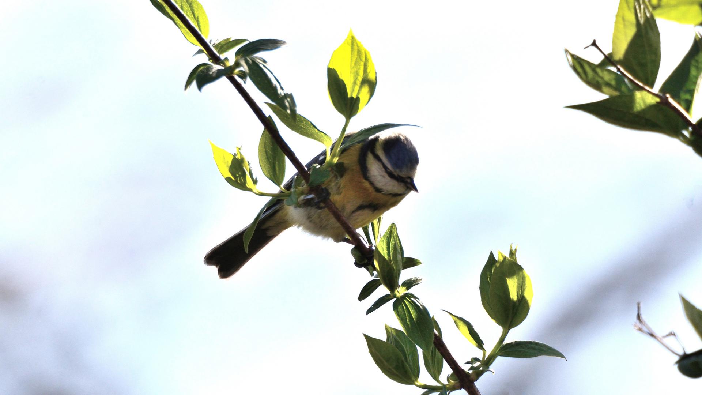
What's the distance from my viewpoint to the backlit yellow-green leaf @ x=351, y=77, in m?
0.381 meters
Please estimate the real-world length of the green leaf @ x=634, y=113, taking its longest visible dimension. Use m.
0.048 meters
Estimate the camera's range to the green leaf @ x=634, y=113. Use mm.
301 millimeters
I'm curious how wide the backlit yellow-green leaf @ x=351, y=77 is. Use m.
0.025 meters
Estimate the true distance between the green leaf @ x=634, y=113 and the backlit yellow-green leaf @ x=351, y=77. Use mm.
144 millimeters
